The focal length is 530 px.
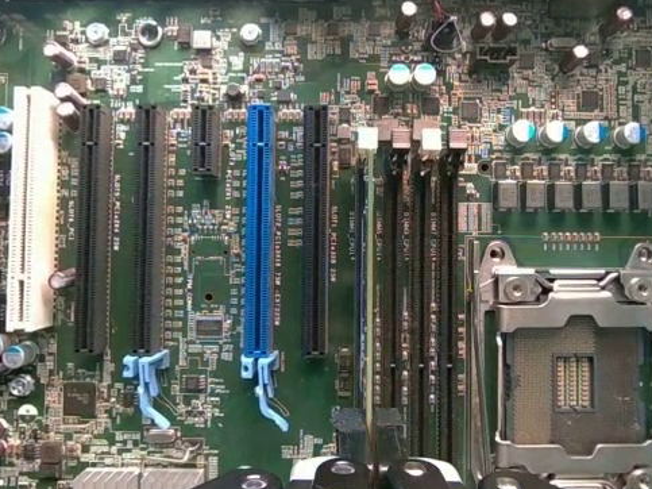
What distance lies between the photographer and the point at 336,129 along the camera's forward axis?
7.89 inches

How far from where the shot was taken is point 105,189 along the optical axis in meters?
0.198

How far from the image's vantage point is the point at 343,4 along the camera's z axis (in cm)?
20.0

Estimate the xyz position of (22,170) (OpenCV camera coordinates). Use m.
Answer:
(-0.108, -0.026, 0.189)

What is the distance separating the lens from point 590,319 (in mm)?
194

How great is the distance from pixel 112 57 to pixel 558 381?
0.682 feet

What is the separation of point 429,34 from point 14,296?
0.174 metres

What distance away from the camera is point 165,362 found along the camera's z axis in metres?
0.199

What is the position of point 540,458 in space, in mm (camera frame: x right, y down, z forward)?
(78, 78, 193)

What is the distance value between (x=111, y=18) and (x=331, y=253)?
12.4 cm

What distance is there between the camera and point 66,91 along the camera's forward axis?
191 mm

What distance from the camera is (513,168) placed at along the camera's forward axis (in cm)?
19.8

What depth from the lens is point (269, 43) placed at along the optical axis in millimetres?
201

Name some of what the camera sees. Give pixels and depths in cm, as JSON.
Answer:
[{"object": "ram", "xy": [361, 281], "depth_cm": 19.7}, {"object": "open CPU socket", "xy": [574, 362], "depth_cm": 19.6}]

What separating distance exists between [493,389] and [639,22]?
0.153 m
